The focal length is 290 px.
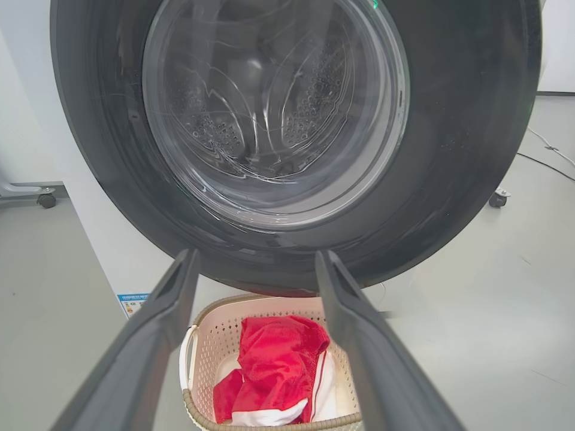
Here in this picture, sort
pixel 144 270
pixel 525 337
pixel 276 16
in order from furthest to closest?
1. pixel 525 337
2. pixel 144 270
3. pixel 276 16

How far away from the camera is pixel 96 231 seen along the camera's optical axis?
1.449 ft

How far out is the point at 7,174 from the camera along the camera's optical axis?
0.939 metres

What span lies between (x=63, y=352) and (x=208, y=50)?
1.845 ft

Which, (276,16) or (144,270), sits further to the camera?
(144,270)

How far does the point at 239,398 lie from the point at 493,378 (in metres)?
0.581

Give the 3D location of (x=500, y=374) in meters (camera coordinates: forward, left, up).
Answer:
(0.636, -0.464, -0.346)

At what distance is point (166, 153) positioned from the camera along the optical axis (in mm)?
399

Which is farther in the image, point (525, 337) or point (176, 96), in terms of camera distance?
point (525, 337)

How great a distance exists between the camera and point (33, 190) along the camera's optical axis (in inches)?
36.55

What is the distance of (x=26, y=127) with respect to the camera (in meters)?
0.862

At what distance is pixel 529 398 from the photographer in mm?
595

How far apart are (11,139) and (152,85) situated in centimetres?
91.6

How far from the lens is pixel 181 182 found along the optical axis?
16.21 inches

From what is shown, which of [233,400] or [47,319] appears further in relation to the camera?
[47,319]

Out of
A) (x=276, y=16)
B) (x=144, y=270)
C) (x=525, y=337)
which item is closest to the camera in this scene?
(x=276, y=16)

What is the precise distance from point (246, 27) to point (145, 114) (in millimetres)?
163

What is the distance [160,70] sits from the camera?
13.76 inches

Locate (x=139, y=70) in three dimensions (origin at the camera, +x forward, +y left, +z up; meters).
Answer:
(0.336, 0.174, 0.171)

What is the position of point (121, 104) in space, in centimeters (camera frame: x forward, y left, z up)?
(34.1, 20.0, 13.5)

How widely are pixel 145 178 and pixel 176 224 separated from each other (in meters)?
0.077

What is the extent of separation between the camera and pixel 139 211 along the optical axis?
39.9cm

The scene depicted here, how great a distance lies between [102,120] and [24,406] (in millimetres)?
463
